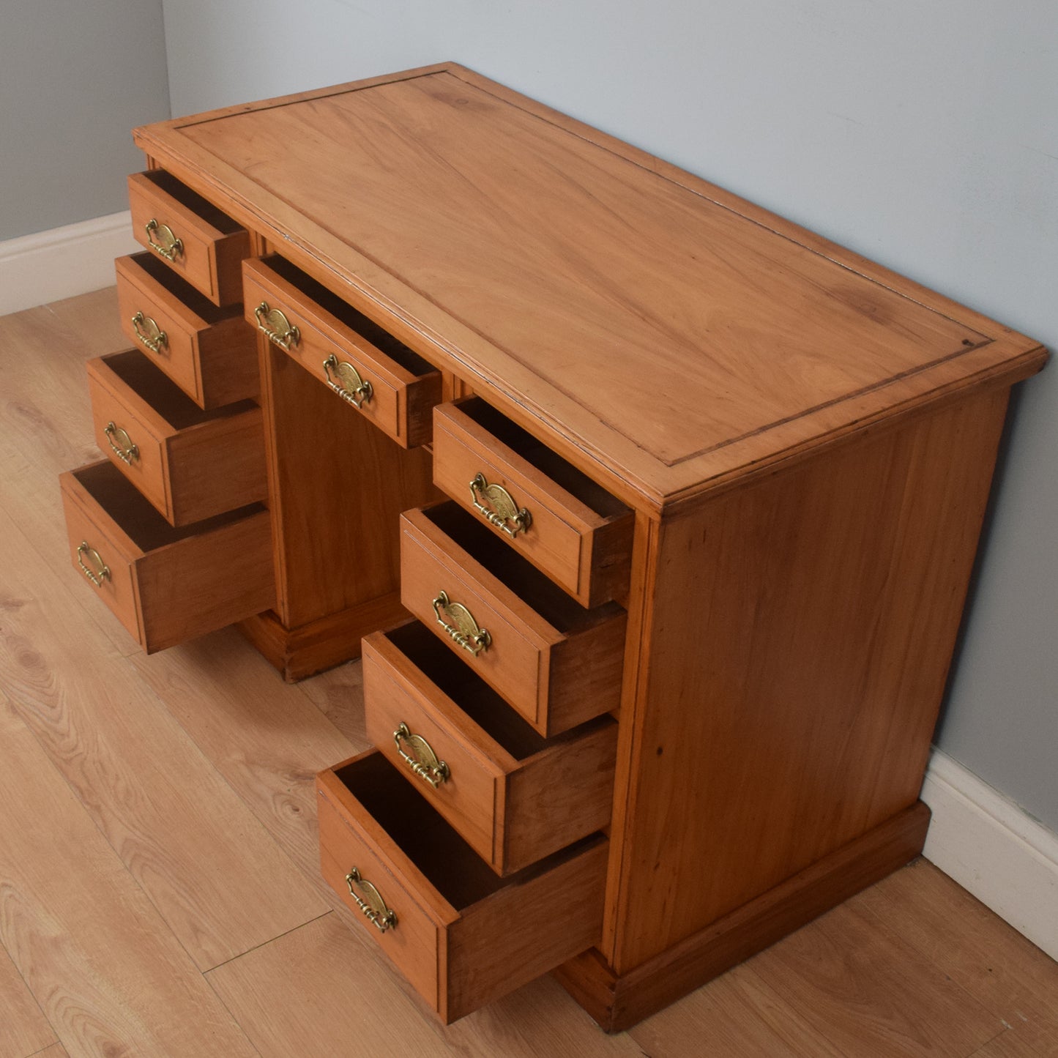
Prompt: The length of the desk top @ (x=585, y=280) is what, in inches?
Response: Around 43.3in, longest side.

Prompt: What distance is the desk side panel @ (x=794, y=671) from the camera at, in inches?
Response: I'd estimate 97.1in.

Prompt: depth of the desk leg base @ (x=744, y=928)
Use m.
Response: Looks like 2.667m.

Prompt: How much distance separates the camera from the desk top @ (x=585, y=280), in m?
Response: That's 2.527m.

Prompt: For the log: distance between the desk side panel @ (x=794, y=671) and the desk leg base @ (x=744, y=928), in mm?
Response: approx 400mm

